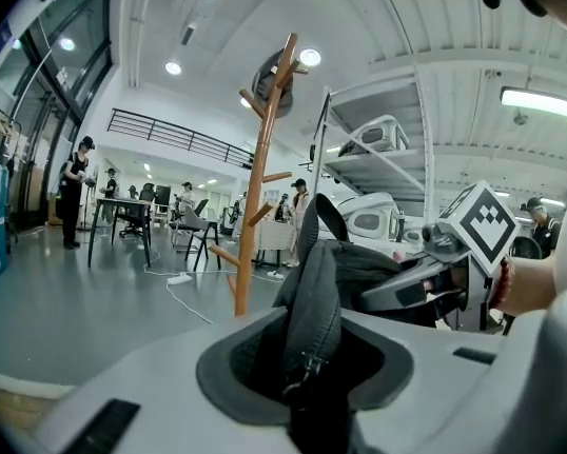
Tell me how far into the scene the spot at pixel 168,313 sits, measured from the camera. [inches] 36.2 in or so.
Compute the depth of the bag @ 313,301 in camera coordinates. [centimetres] About 9.0 cm from the camera.
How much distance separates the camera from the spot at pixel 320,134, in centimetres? Approximately 84.9 cm.
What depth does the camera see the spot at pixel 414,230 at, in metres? Close to 1.211 m.
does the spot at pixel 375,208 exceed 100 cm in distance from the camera No
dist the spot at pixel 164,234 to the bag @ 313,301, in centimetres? Looks like 455.3 cm.
